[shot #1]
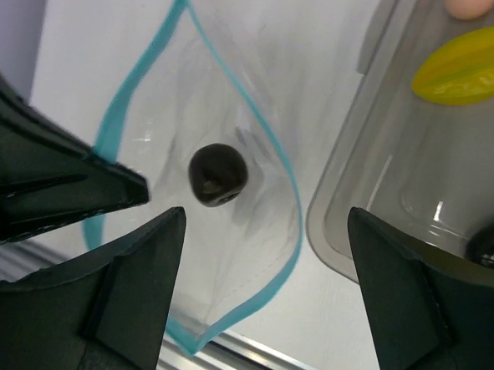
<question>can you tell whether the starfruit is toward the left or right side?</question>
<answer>right</answer>
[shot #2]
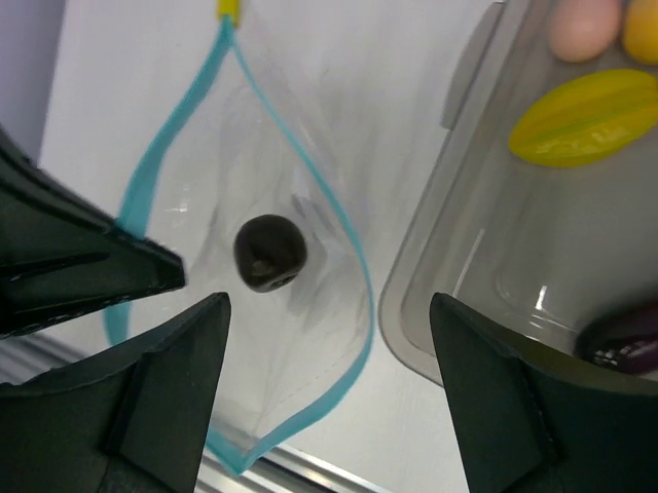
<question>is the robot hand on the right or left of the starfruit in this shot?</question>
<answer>left</answer>
